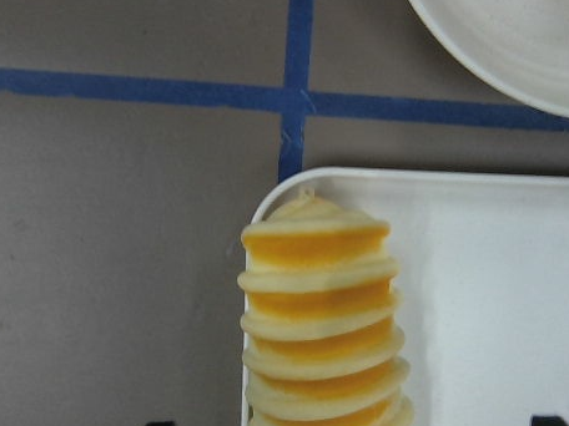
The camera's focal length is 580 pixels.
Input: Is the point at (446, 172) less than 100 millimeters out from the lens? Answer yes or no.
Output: no
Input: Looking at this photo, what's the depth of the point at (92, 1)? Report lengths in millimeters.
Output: 232 millimeters
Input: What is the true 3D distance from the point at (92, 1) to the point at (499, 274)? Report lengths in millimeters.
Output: 206 millimeters
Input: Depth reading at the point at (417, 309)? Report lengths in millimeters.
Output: 257 millimeters
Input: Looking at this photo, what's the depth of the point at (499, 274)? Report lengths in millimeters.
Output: 254 millimeters
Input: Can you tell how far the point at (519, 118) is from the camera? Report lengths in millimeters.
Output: 243 millimeters
